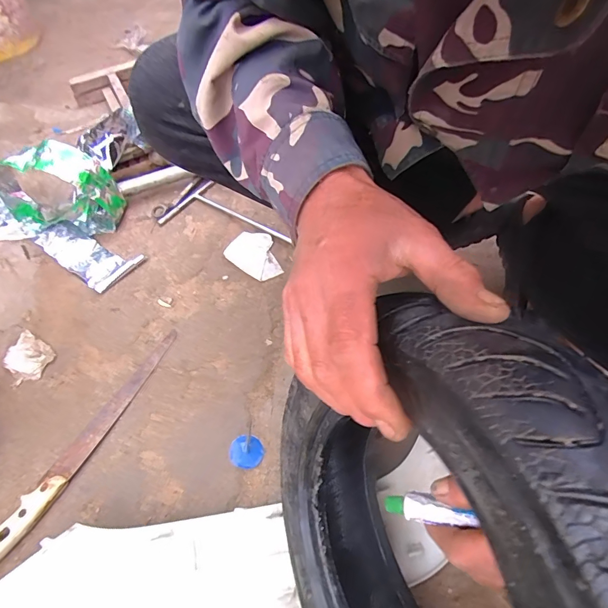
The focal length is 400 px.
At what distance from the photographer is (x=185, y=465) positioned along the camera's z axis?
47.1 cm

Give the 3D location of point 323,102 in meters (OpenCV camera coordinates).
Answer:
(0.014, -0.145, 0.287)

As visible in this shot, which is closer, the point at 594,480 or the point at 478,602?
the point at 594,480

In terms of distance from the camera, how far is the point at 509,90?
8.44 inches

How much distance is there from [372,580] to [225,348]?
324mm

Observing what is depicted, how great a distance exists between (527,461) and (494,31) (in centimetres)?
17.9

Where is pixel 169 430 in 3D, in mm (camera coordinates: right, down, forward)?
(-168, 159, 496)

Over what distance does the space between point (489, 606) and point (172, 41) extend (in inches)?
25.25

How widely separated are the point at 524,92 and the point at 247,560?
1.502ft

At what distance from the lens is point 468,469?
17.5 centimetres

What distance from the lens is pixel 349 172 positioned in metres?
0.250

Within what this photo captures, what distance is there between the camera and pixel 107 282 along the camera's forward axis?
0.638 meters

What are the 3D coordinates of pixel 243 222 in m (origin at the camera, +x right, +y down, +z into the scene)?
(-0.107, -0.145, 0.705)

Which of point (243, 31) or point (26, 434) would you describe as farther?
point (26, 434)

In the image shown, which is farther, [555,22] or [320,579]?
[320,579]

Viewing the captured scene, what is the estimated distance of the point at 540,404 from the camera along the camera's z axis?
0.525ft

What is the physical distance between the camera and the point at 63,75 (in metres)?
1.054

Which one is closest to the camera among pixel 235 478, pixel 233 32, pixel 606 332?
pixel 233 32

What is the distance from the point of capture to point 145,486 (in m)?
0.460

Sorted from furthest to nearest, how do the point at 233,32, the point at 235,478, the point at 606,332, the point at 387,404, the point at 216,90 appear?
the point at 235,478 > the point at 606,332 > the point at 216,90 > the point at 233,32 > the point at 387,404

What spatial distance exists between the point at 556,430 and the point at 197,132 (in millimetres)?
401

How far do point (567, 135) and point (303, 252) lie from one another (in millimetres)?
169

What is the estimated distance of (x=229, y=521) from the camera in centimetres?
42.2
